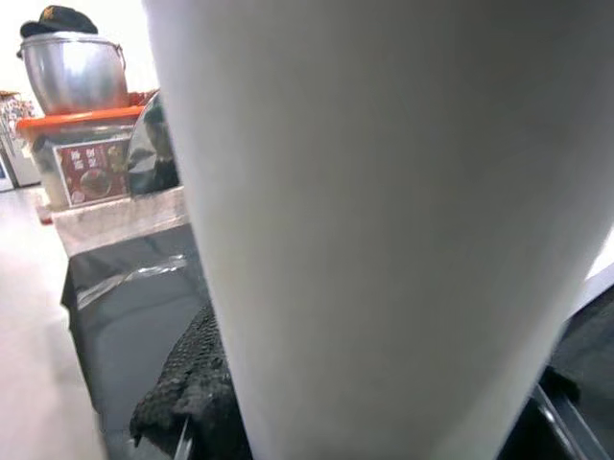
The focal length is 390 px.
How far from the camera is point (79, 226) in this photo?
1115 mm

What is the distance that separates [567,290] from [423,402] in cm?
2.7

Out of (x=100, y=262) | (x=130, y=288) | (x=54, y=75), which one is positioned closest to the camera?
(x=130, y=288)

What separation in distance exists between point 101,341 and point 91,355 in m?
0.022

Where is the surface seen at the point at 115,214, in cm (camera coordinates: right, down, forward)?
(-58.4, -4.6, 117.2)

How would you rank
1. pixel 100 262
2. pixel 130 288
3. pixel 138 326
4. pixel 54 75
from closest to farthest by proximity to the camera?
pixel 138 326
pixel 130 288
pixel 100 262
pixel 54 75

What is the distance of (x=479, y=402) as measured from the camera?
2.32 inches

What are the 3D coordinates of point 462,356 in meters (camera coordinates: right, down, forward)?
(0.022, 0.018, 0.055)

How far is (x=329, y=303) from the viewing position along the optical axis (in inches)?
2.09

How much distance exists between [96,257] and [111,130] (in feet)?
1.866

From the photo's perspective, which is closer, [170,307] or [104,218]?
[170,307]

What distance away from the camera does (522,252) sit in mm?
49

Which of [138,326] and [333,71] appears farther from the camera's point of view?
[138,326]

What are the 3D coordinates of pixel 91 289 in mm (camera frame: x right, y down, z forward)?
(-333, 93, 594)

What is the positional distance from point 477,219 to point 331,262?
18mm

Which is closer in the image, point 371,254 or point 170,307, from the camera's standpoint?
point 371,254

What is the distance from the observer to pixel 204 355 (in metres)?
0.069

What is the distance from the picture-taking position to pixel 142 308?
0.527 metres

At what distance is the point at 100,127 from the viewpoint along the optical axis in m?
1.123

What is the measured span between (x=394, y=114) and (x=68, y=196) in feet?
4.214

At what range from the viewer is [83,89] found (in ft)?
3.693

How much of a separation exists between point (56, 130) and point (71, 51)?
9.39 inches

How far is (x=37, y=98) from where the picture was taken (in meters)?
1.131
